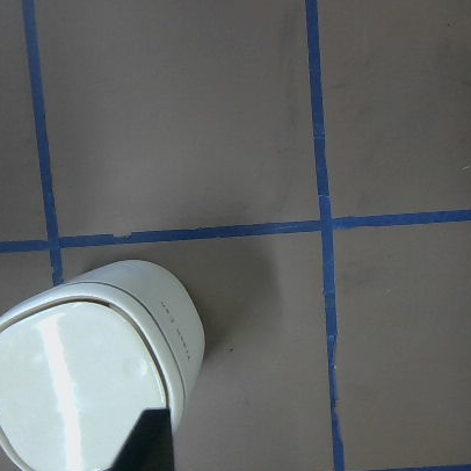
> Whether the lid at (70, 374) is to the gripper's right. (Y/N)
N
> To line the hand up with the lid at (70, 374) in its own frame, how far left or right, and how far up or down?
left by 0.159 m; down by 0.059 m
